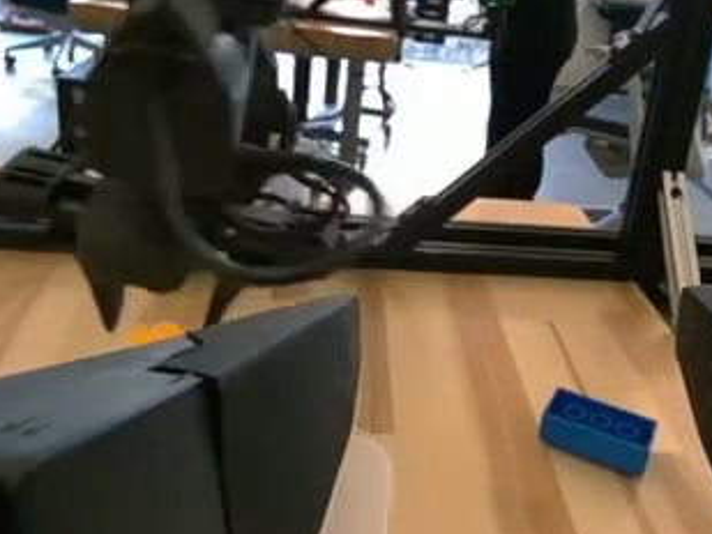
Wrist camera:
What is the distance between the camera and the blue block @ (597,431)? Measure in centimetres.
That's 44.3 cm.
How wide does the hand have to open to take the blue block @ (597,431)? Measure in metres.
Best guess: 0.033 m.
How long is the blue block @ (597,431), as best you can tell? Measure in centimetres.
Best guess, 6.4 cm.
